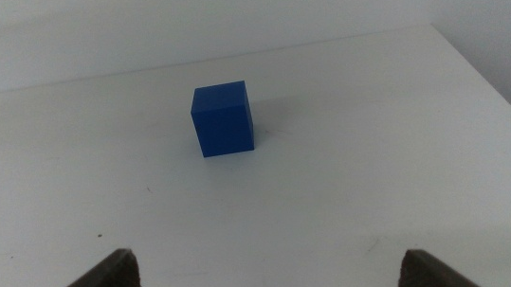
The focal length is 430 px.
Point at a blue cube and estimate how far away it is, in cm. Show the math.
Position in the image: (223, 118)
Edges: (216, 85), (227, 154)
Size in pixels = sqrt((227 - 216)^2 + (154 - 85)^2) = 70 px
Real size: about 7.0 cm
Distance = focal length * real size / size in pixels = 430 * 7.0 / 70 = 43.0 cm
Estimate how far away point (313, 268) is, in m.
0.289
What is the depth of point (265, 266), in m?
0.298
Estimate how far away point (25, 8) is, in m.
0.608
